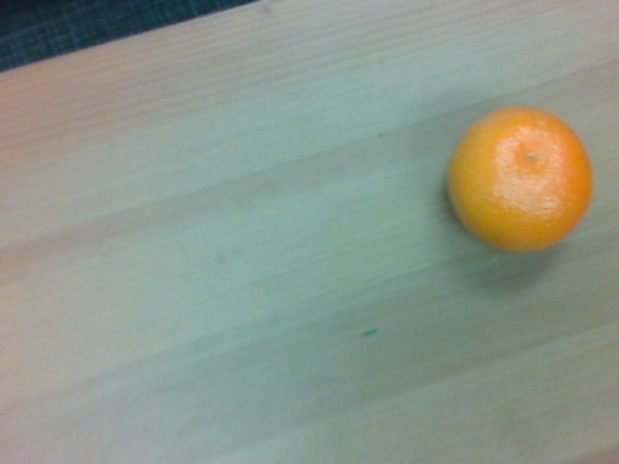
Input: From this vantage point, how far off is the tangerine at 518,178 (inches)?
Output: 11.8 in
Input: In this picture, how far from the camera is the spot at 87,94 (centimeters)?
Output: 34.2 cm
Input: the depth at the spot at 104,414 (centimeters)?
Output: 32.5 cm
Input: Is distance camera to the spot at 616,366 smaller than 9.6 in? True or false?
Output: false
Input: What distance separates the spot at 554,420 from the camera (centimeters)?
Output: 32.5 cm
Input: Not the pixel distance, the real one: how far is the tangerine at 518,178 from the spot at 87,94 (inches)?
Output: 6.6 in
